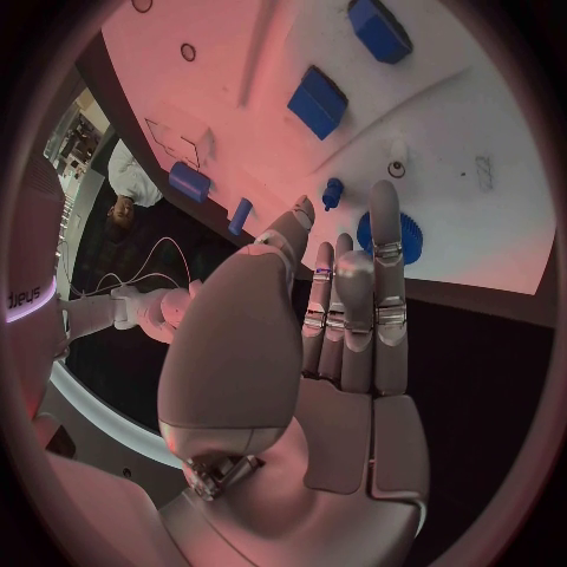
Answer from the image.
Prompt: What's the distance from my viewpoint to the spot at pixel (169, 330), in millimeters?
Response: Close to 307mm.

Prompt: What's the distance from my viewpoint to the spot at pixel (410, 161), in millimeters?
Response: Close to 66mm.

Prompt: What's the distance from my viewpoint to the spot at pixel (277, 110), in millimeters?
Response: Close to 74mm.

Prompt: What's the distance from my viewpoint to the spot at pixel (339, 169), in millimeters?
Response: Close to 104mm.

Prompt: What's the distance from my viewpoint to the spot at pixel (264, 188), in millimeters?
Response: Close to 170mm.

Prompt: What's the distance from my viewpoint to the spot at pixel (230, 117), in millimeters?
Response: Close to 97mm.

